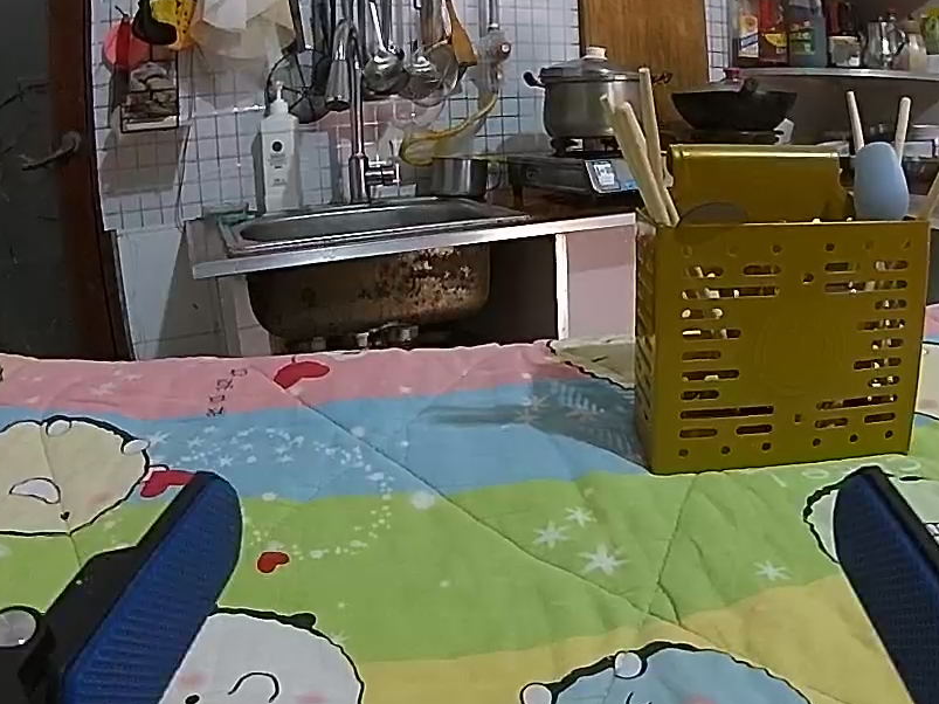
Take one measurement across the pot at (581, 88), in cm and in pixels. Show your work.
Real span ~ 22.3 cm
Edge pixels: (542, 114), (641, 77)
Apparent span = sqrt((641 - 542)**2 + (114 - 77)**2) = 106 px
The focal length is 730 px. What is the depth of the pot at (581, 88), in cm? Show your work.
Distance = focal length * real span / apparent span = 730 * 22.3 / 106 = 153.6 cm
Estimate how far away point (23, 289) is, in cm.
133.3
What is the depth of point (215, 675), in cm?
20.6
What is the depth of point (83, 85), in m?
1.31
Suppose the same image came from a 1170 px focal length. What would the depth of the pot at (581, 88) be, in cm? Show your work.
Distance = focal length * real span / apparent span = 1170 * 22.3 / 106 = 246.1 cm
